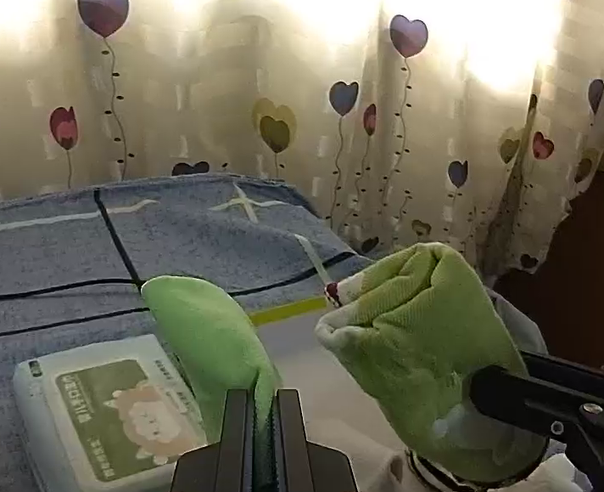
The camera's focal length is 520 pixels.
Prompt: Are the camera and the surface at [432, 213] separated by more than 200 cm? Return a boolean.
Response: false

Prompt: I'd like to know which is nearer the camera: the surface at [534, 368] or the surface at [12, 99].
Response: the surface at [534, 368]

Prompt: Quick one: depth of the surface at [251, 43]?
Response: 61.8 cm

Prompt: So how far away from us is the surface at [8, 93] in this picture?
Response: 46.4 cm

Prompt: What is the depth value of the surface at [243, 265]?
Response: 48.9 cm

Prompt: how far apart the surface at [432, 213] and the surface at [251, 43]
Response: 44.4 cm

